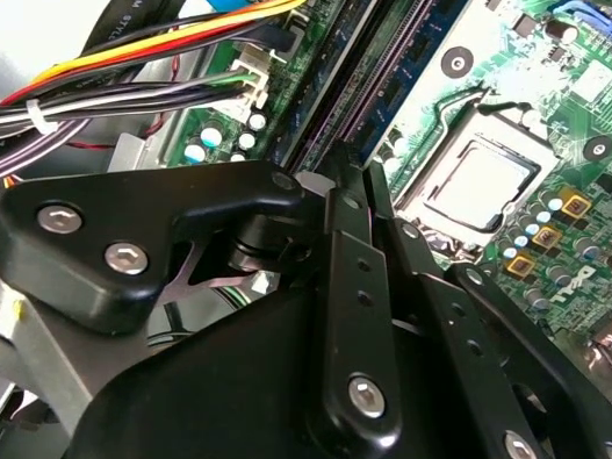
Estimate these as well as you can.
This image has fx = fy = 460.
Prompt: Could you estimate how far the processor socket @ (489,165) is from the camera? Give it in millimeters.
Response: 187

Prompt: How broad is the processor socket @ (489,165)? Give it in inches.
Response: 2.1

